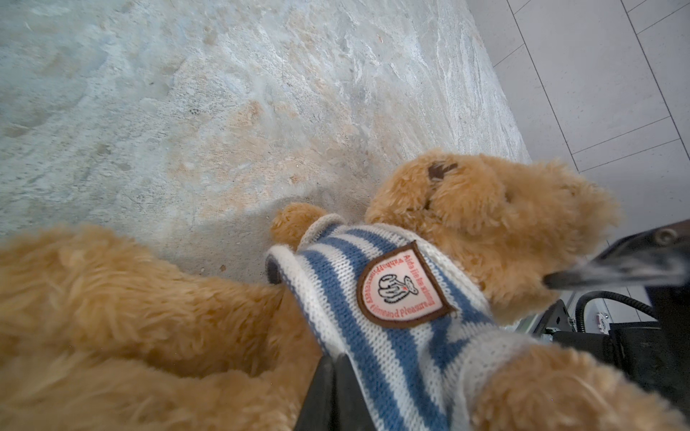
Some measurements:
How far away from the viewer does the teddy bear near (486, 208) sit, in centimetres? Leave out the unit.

11.1

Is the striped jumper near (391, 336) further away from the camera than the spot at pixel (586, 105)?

no

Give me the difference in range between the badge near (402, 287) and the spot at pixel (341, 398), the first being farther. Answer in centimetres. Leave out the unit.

3.4

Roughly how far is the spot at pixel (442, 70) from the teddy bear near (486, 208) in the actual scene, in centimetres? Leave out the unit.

37.3

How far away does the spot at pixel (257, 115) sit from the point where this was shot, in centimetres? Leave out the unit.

20.0

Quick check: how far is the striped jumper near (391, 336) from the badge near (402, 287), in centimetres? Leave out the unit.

2.0

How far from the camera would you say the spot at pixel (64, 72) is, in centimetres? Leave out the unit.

14.2

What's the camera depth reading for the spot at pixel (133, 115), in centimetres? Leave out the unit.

15.5

